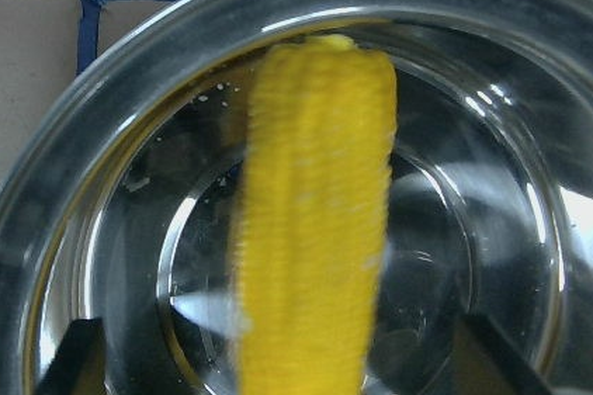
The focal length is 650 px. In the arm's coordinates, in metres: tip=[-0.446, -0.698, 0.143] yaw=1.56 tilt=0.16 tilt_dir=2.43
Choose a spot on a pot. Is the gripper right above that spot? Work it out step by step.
Pot: at (531, 193)
Going straight down, the gripper lands at: (248, 283)
Offset right in the image ≈ 0.118 m
Offset up in the image ≈ 0.021 m
Image right, in the arm's axes = (cos(yaw), sin(yaw)) = (cos(1.56), sin(1.56)) = (0.011, 1.000)
Image up, in the arm's axes = (-sin(yaw), cos(yaw)) = (-1.000, 0.011)
Move = offset right × image right + offset up × image up = 0.118 × (0.011, 1.000) + 0.021 × (-1.000, 0.011) = (-0.020, 0.118) m
New position = tip + move = (-0.446, -0.698) + (-0.020, 0.118) = (-0.466, -0.580) m
Length of the move = √((-0.020)² + 0.118²) = 0.120 m
Lined up (within 0.02 m)? 0.120 ≥ 0.02, so no
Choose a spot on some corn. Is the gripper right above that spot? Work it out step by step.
Corn: at (309, 236)
Going straight down, the gripper lands at: (248, 283)
Offset right in the image ≈ 0.019 m
Offset up in the image ≈ 0.016 m
Image right, in the arm's axes = (cos(yaw), sin(yaw)) = (cos(1.56), sin(1.56)) = (0.011, 1.000)
Image up, in the arm's axes = (-sin(yaw), cos(yaw)) = (-1.000, 0.011)
Move = offset right × image right + offset up × image up = 0.019 × (0.011, 1.000) + 0.016 × (-1.000, 0.011) = (-0.016, 0.019) m
New position = tip + move = (-0.446, -0.698) + (-0.016, 0.019) = (-0.462, -0.679) m
Length of the move = √((-0.016)² + 0.019²) = 0.025 m
Lined up (within 0.02 m)? 0.025 ≥ 0.02, so no
